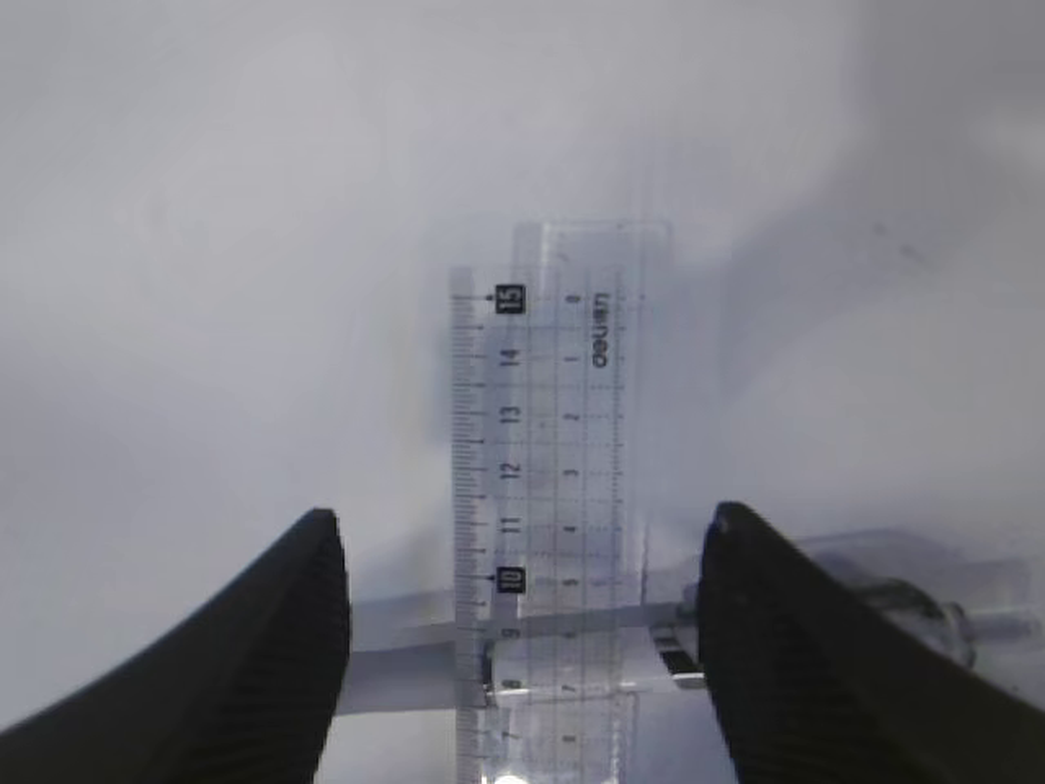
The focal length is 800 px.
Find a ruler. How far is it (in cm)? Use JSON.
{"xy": [546, 334], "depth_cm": 13.6}
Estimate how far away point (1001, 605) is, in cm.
14.4
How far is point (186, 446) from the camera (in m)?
0.168
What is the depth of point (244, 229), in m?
0.164
